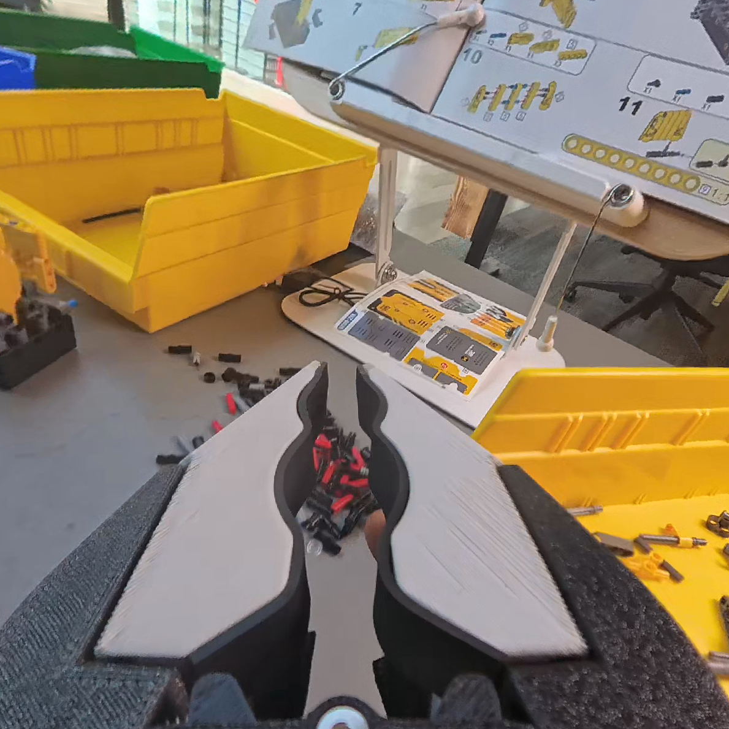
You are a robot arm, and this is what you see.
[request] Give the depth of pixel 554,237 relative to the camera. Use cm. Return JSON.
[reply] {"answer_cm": 312.4}
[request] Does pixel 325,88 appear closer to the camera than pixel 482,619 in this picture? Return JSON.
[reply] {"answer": false}
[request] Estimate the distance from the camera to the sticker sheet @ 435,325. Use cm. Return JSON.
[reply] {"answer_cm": 43.6}
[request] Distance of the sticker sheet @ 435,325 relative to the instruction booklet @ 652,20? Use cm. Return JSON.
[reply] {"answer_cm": 22.8}
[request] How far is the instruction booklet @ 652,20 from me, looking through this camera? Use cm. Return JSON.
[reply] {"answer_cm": 28.3}
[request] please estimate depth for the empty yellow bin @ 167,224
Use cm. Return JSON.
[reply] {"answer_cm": 31.7}
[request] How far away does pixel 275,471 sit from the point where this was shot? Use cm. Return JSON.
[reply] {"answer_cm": 9.1}
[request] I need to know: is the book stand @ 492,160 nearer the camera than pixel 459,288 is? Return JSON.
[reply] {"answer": true}
